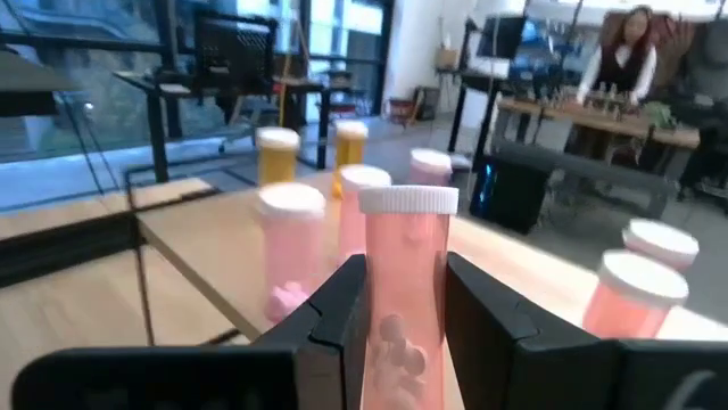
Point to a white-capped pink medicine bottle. (405, 284)
